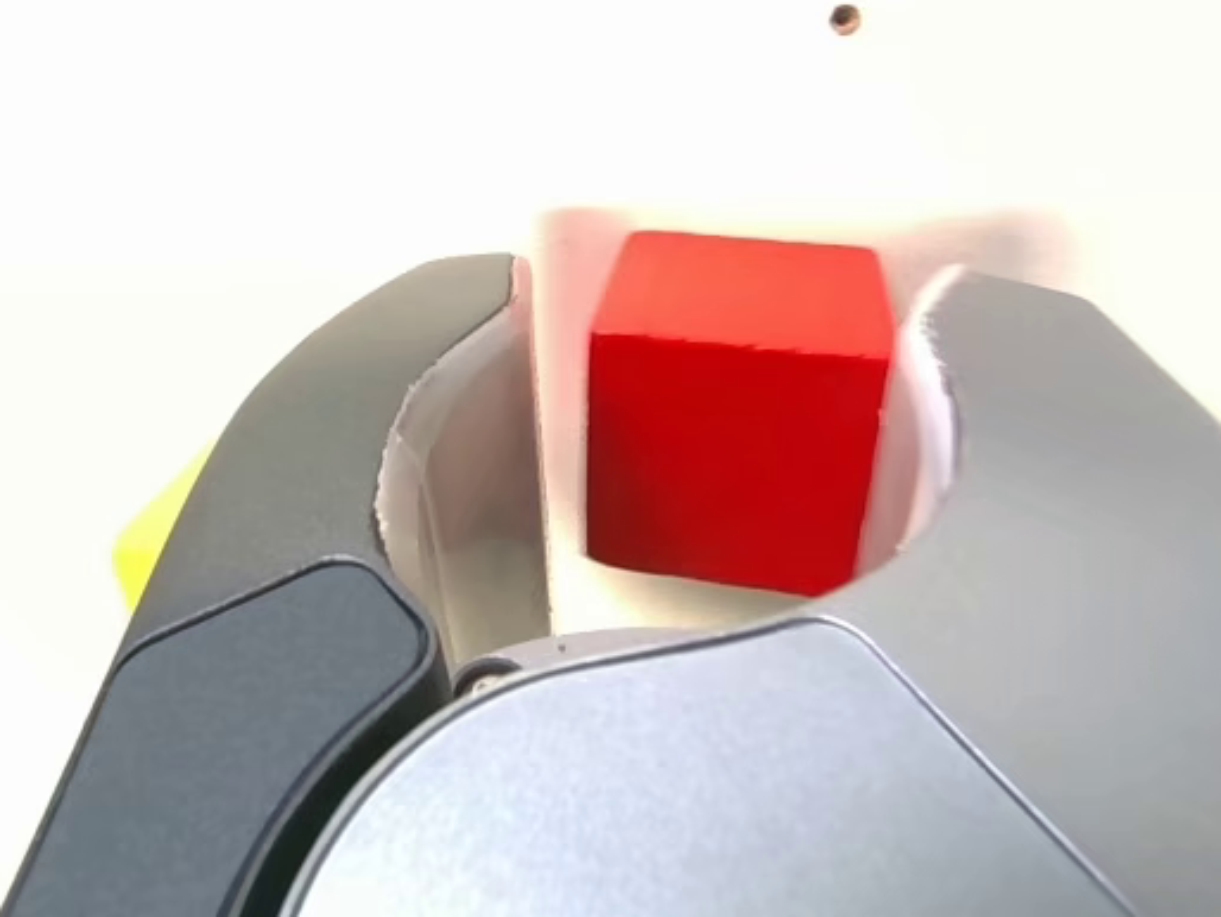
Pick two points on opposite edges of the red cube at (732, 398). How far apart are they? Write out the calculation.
True size ≈ 5.3 cm
Opposite edges: (707, 578), (756, 239)
Size in the image = sqrt((756 - 707)^2 + (578 - 239)^2) = 343 px
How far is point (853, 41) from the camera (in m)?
0.134
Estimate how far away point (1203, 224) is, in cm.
13.4
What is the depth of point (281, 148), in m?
0.165
